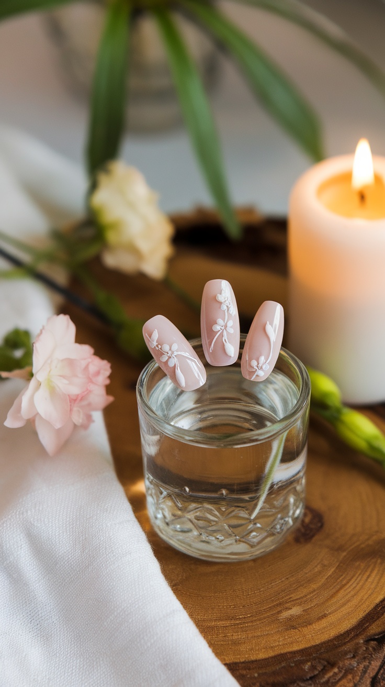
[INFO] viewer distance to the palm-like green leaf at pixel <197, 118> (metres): 0.52
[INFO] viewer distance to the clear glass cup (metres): 0.33
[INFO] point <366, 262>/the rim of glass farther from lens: point <366, 262>
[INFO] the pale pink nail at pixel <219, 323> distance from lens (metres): 0.34
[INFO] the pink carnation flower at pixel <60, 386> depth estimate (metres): 0.35
